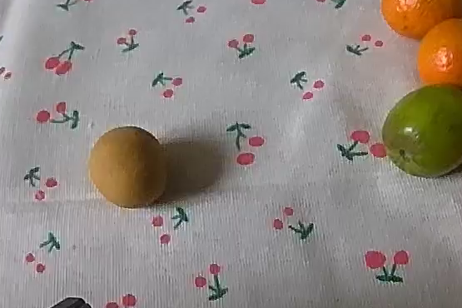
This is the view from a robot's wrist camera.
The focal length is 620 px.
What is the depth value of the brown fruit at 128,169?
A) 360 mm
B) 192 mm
B
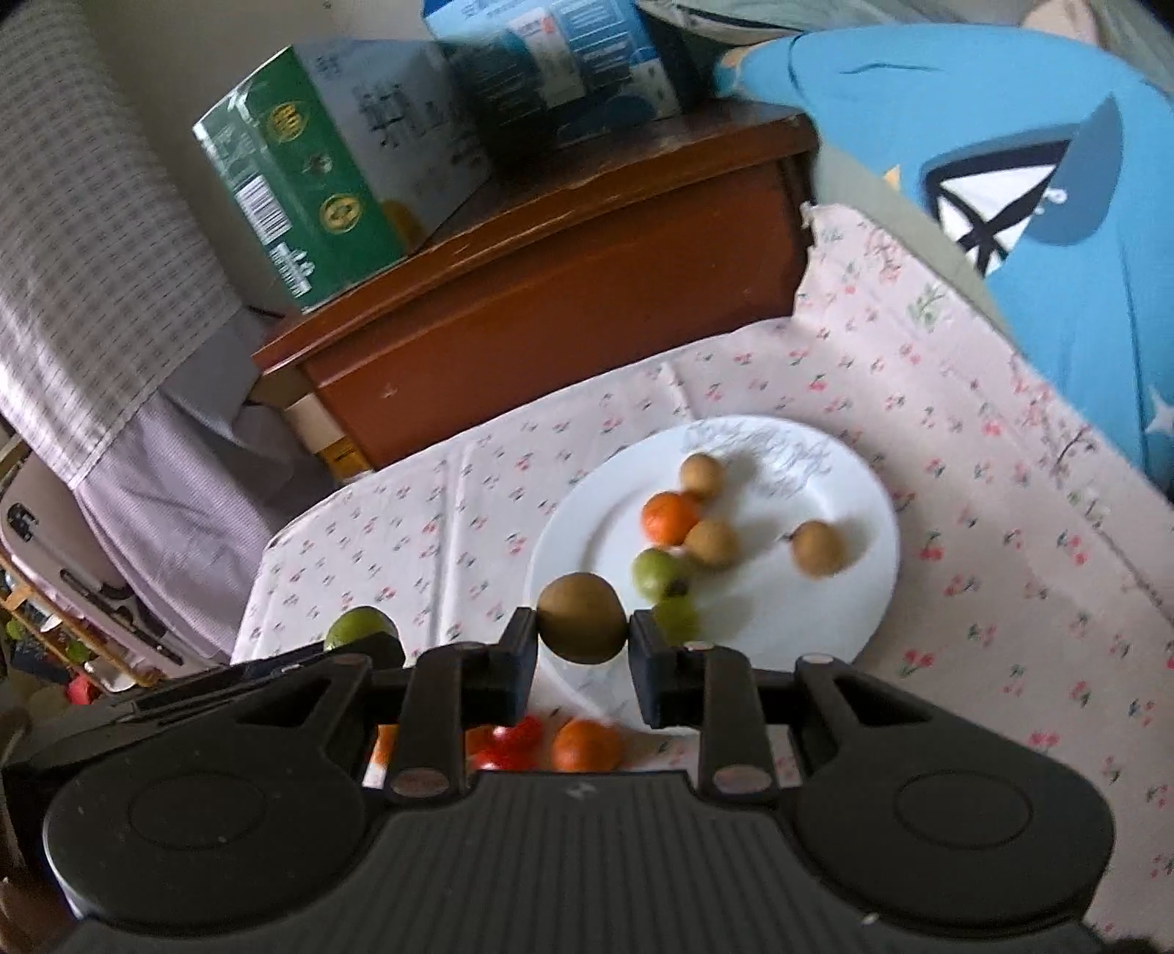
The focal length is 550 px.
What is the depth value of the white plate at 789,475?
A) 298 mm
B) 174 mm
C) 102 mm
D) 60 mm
A
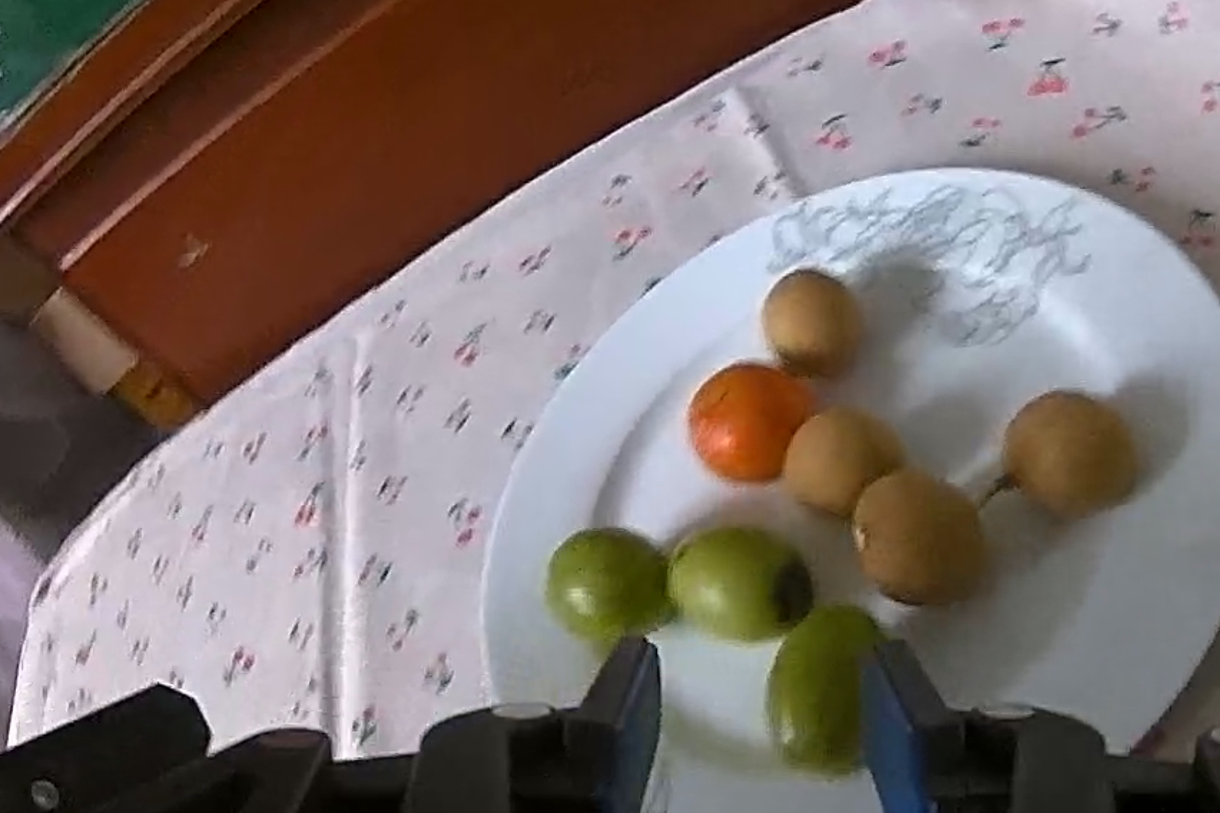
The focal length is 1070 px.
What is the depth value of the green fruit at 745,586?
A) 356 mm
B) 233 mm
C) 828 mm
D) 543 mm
B
